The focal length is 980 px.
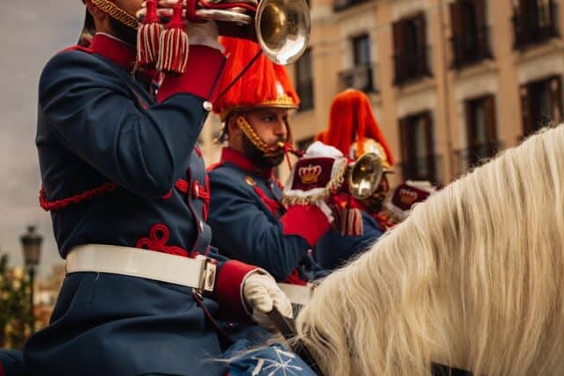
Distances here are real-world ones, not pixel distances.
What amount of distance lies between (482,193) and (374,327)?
422 millimetres

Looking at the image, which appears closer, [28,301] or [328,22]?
[28,301]

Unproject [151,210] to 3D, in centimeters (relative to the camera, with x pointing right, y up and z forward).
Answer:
(-32, -5, 246)

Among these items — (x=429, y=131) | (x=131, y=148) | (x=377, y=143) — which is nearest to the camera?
(x=131, y=148)

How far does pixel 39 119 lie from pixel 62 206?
0.77ft

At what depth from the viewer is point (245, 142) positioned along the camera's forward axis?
15.8 feet

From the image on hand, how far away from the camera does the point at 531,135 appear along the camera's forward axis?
8.17ft

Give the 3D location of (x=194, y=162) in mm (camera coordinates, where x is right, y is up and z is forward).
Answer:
(-238, 71, 2681)

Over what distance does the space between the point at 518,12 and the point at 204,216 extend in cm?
2125

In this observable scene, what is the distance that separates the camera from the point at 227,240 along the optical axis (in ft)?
12.9

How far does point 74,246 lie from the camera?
8.07ft

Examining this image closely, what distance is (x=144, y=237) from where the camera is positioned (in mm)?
2430

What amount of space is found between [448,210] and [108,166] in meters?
0.84

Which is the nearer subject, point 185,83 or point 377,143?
point 185,83

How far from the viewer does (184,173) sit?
255 cm

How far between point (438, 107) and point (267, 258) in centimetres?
2095

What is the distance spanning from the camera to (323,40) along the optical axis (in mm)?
27198

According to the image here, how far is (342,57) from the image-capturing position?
26959mm

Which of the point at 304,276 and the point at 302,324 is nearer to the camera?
the point at 302,324

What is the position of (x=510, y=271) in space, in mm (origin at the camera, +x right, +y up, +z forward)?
(544, -198, 2325)

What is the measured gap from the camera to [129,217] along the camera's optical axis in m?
2.42

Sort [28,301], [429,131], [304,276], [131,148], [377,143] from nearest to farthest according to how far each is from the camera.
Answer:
1. [131,148]
2. [304,276]
3. [377,143]
4. [28,301]
5. [429,131]

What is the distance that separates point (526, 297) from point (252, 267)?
780mm
